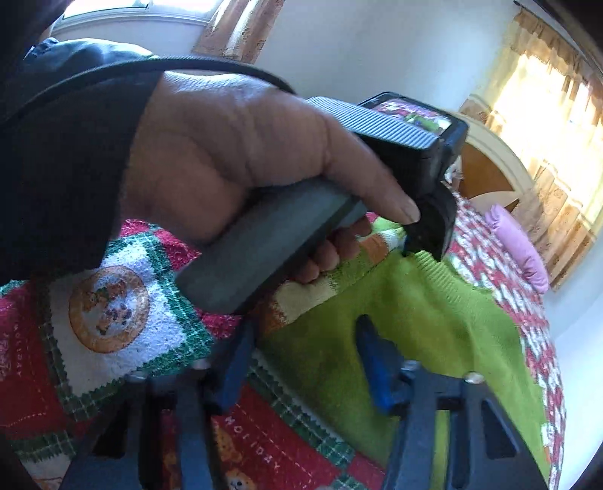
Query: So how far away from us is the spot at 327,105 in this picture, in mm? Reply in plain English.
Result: The spot at 327,105 lies at roughly 98 millimeters from the camera.
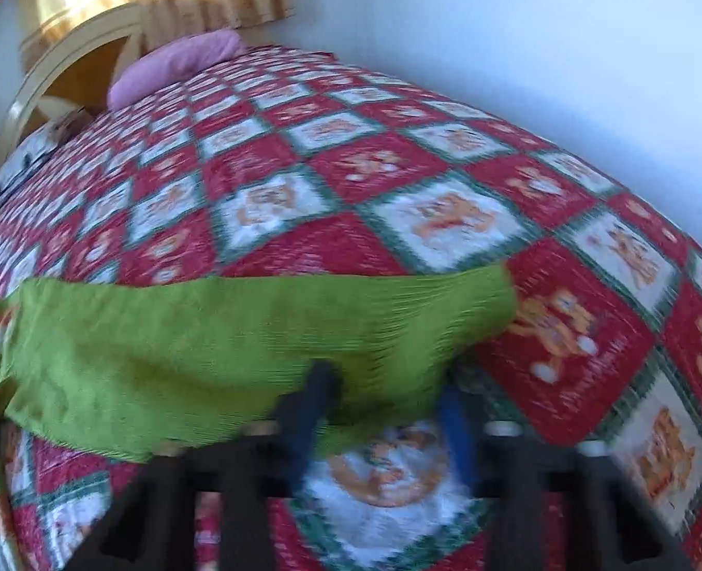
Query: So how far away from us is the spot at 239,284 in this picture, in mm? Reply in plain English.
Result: The spot at 239,284 lies at roughly 166 millimeters from the camera.
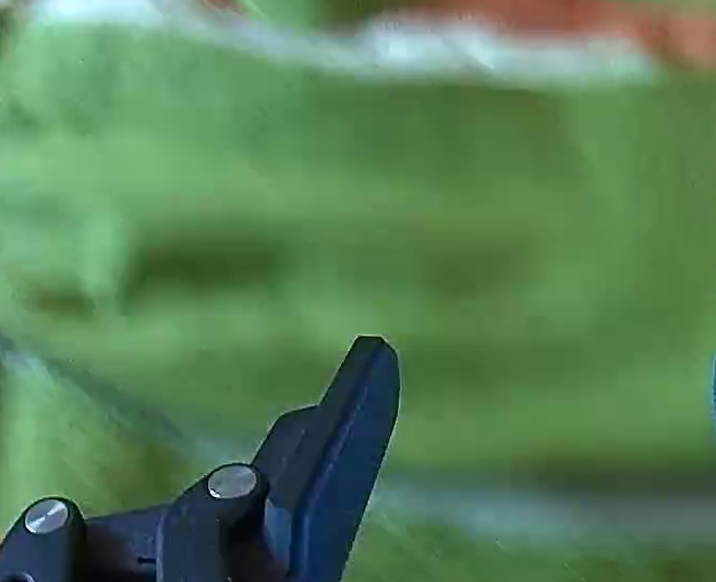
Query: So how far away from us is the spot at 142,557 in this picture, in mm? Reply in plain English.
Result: The spot at 142,557 lies at roughly 79 millimeters from the camera.
